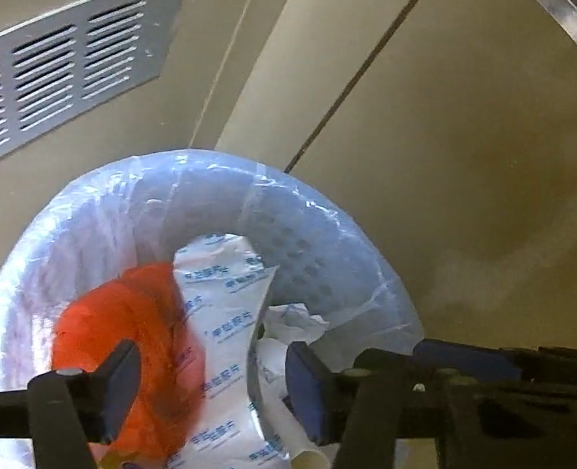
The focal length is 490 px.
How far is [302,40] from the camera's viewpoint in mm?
319

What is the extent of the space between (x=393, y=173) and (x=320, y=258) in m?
0.080

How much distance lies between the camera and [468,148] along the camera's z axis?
0.916 feet

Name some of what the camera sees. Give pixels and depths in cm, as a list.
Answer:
- trash bin [370,269]: 30.1 cm

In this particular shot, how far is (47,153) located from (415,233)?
10.02 inches

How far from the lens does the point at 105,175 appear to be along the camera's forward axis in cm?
25.3

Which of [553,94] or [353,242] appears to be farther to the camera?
[353,242]

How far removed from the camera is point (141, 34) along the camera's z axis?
220mm

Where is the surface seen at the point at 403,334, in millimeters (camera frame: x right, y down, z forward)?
(72, 61, 289)

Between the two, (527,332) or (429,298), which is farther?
(429,298)

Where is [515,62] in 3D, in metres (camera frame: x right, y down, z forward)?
(0.124, -0.090, 0.227)

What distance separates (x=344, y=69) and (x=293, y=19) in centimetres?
5.0

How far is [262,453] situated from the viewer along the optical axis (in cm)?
22.4

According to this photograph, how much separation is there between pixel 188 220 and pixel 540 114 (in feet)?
0.732

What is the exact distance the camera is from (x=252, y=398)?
0.233 metres

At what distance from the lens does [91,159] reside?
29.0cm

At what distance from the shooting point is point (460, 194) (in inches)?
11.86

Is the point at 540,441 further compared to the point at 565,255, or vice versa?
the point at 565,255
